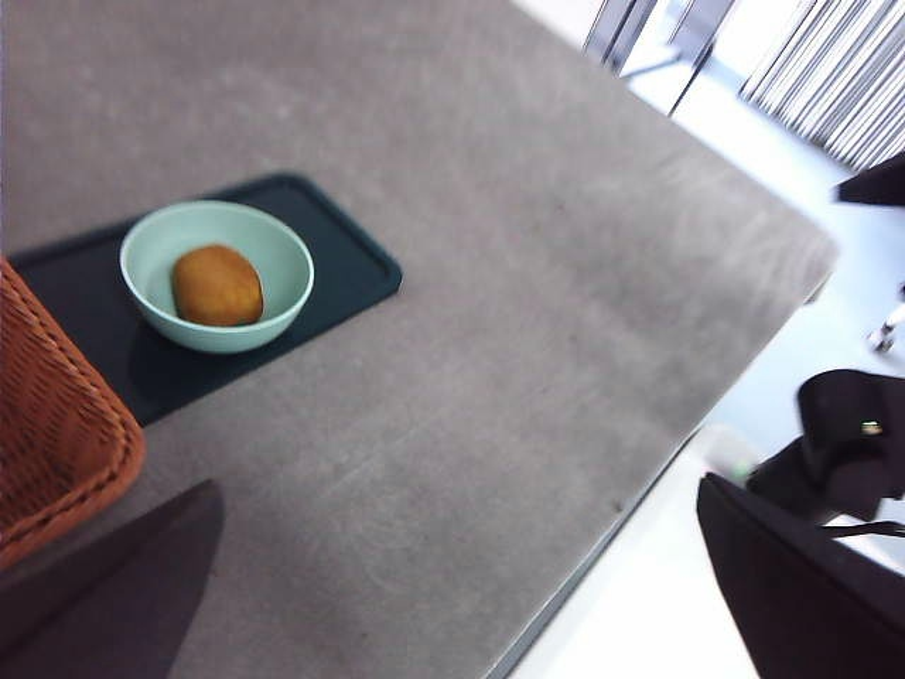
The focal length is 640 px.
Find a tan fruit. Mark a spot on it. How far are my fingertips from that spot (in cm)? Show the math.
Where the fingertips would meet: at (468, 494), depth ≈ 12.3 cm
Tan fruit: at (217, 285), depth ≈ 43.7 cm
Forward = object depth - fingertip depth = 43.7 - 12.3 = 31.4 cm
Right of the fingertips ≈ -16.8 cm
Down from the fingertips ≈ -6.7 cm
Straight-line distance = √(forward² + right² + down²) = √(31.4² + (-16.8)² + (-6.7)²) = 36.2 cm
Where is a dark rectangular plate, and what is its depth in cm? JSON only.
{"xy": [338, 253], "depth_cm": 55.6}
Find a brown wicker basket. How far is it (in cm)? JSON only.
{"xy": [44, 425], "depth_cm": 36.5}
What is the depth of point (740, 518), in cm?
10.4
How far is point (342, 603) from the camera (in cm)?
37.9
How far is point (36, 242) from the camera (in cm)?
47.0
